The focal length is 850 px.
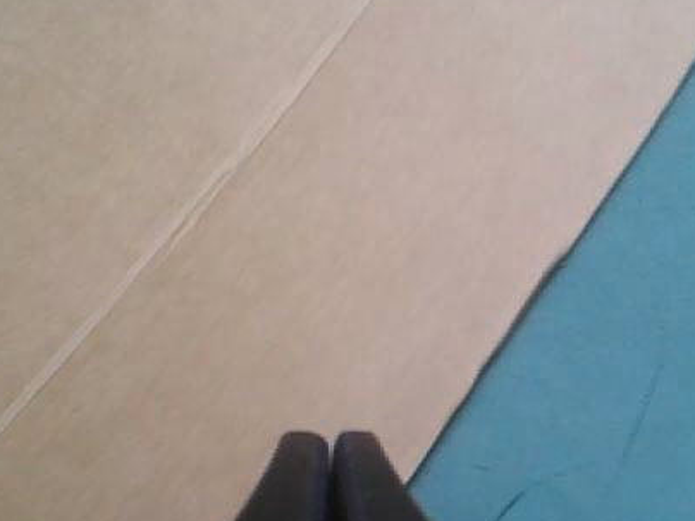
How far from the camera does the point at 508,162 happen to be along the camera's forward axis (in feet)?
0.826

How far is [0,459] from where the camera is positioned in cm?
22.8

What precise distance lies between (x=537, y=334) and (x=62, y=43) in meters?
0.173

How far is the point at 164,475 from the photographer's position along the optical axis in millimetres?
223

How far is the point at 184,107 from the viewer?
26.3 cm

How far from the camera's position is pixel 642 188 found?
0.808ft

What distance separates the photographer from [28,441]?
229mm

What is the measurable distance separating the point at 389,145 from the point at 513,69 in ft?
0.150

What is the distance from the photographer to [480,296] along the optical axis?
0.237 m

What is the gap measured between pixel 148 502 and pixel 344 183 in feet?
0.343

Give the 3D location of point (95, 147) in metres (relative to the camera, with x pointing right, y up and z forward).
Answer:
(-0.078, 0.035, 0.261)

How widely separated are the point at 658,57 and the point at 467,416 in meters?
0.126

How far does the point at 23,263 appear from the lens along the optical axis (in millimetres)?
248

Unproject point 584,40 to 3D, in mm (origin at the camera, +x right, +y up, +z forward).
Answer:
(72, 68, 266)

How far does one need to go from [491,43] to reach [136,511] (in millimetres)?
172

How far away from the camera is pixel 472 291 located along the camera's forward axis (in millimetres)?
238

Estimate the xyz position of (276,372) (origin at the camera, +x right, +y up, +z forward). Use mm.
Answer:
(-20, -31, 232)

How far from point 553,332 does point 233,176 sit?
10.3 centimetres
